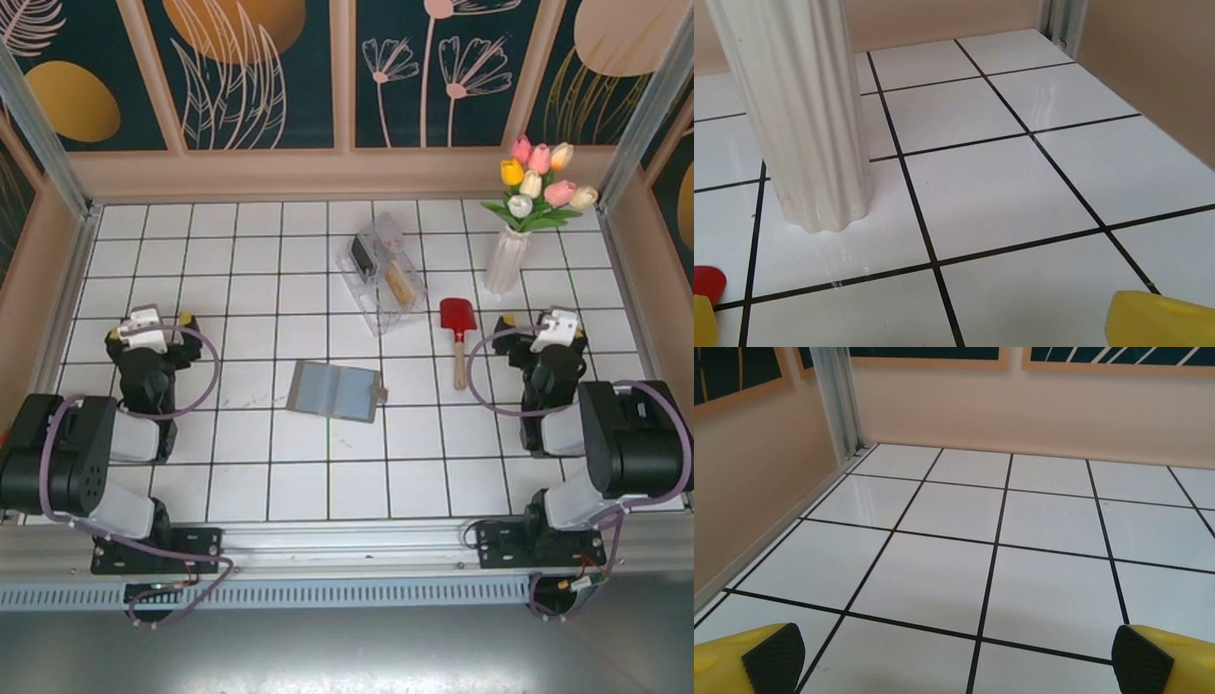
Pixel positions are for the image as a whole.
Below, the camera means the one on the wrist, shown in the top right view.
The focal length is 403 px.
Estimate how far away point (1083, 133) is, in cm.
30.1
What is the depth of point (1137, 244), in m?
0.22
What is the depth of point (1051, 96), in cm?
34.5
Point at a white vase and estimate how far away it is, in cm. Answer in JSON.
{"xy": [806, 93], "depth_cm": 18.1}
